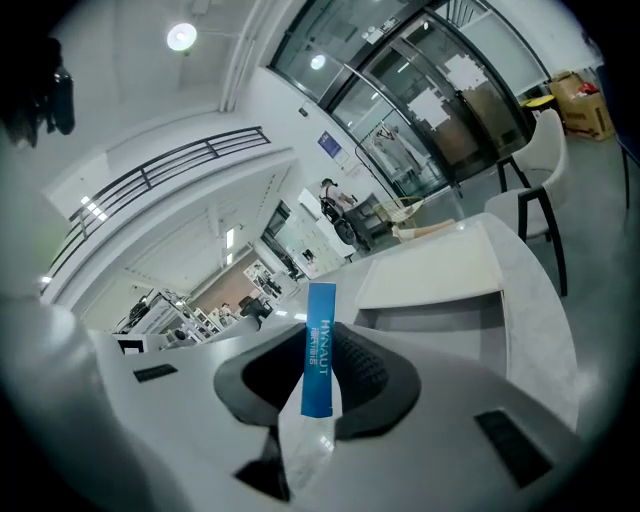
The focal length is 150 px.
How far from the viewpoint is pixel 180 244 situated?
103.00 inches

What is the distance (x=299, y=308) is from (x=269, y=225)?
4956 mm

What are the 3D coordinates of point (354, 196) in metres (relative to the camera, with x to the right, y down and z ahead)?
(0.699, -1.117, 2.912)

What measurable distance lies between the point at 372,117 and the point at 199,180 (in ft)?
9.894

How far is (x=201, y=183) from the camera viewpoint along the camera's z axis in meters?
1.820

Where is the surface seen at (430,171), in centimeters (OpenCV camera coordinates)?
(192.0, -139.5, 210.2)

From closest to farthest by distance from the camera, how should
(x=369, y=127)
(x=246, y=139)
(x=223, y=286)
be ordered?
(x=369, y=127)
(x=246, y=139)
(x=223, y=286)

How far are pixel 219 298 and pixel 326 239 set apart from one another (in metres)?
4.059

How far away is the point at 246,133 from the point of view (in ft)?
9.030

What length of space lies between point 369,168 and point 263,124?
2.766 m

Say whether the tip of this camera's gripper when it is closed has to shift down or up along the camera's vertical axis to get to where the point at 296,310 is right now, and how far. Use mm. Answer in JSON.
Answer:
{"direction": "down", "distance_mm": 241}

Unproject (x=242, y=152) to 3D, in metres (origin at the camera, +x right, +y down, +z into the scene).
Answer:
(-1.383, -1.779, 2.254)

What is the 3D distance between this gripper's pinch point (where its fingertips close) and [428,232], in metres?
0.564

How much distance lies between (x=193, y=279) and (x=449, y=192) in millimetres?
7038

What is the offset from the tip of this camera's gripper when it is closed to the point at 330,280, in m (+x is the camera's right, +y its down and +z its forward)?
(0.061, 0.091, 0.645)

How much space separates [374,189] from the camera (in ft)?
8.536

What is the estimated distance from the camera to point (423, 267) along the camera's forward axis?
23.6 cm

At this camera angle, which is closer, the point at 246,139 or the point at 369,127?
the point at 369,127

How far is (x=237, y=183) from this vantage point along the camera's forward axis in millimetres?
2239

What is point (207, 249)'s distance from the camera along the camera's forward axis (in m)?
3.899

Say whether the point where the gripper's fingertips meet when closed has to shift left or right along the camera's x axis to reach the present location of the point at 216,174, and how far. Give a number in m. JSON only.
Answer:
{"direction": "left", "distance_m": 1.630}

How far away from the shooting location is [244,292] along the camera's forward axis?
4.787 m

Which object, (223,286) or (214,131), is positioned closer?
(214,131)

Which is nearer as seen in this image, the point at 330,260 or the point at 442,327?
the point at 442,327

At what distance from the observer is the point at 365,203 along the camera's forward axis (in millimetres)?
2554

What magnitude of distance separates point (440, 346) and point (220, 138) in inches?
157.54

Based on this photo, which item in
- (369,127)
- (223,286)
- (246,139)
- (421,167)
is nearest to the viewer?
(421,167)
